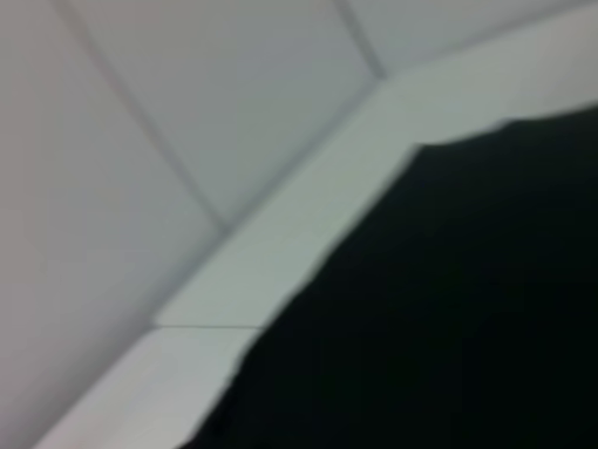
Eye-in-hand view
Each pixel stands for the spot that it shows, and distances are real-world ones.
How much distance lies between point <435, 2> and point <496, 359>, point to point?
Around 71.9 cm

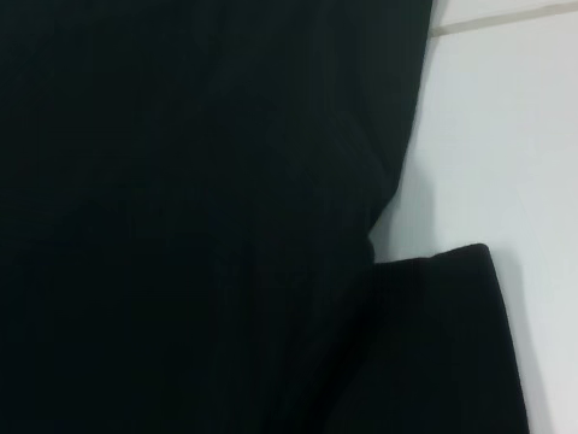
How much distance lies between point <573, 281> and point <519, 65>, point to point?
Around 9.9 cm

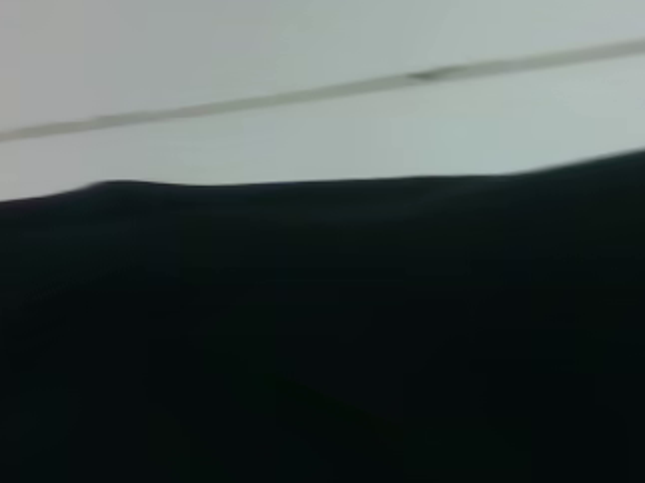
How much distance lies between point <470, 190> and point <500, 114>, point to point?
Around 3.7 cm

